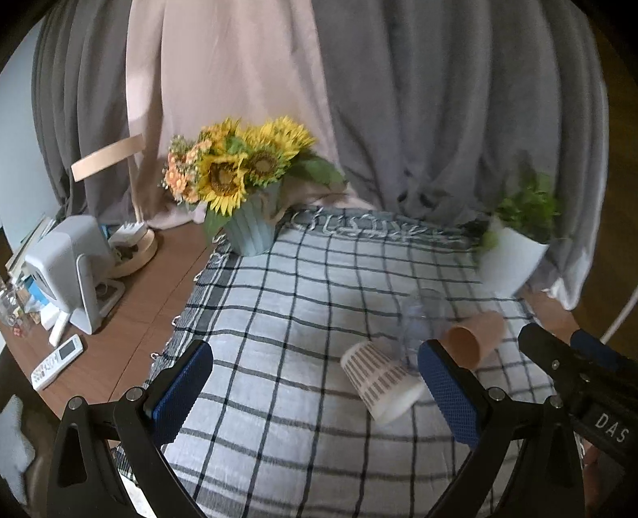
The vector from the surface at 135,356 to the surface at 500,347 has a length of 618 millimeters.
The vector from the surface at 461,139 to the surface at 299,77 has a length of 341 millimeters.
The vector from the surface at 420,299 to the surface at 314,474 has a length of 339 millimeters.
